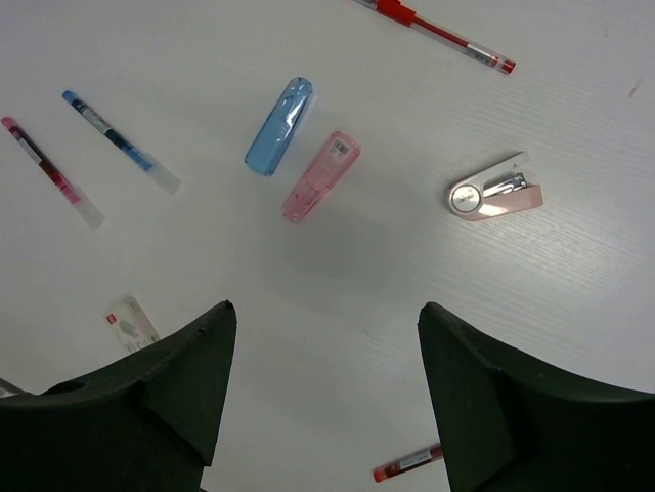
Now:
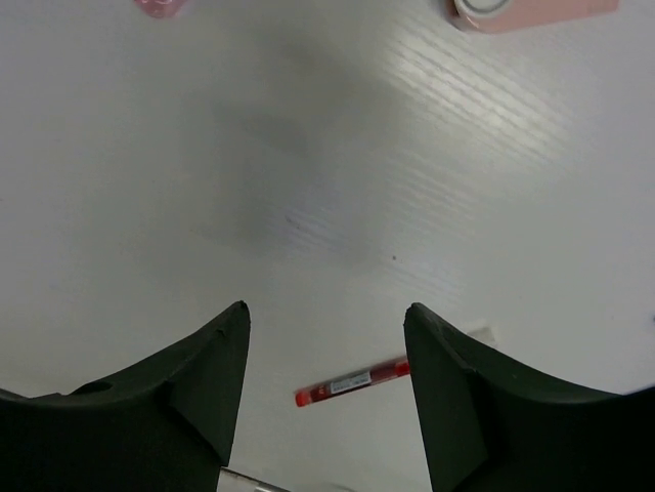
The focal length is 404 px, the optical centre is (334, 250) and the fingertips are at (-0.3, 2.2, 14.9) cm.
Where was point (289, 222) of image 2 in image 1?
[366, 334]
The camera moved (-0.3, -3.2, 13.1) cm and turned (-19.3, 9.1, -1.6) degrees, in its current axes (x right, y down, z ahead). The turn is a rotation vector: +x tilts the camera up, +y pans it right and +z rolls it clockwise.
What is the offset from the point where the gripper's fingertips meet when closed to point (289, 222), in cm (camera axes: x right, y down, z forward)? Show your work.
Same point in image 1: (366, 334)
Lens distortion: small
Corrected for the turn = (366, 334) rotated by (19.3, -9.1, 1.6) degrees = (301, 196)
Disparity in y = 196 - 222 = -26 px
Pixels from centre = 196 - 250 = -54 px
Depth = (focal length * move down - pixels from centre * move ahead) / disparity = (404 * (-3.2) - (-54) * 13.1) / (-26) = (-1292.8 - (-707.4)) / (-26) = -585.4 / (-26) = 22.5 cm
Right of the camera = (x - centre x) * depth / focal length = (289 - 334) * 22.5 / 404 = -2.5 cm
Down from the camera = (y - centre y) * depth / focal length = (222 - 250) * 22.5 / 404 = -1.6 cm
Offset = (right, down, depth) - fingertips = (-2.5, -1.6, 22.5) - (-0.3, 2.2, 14.9) = (-2.2, -3.8, 7.6) cm
Would closing now pinch that exact spot? no
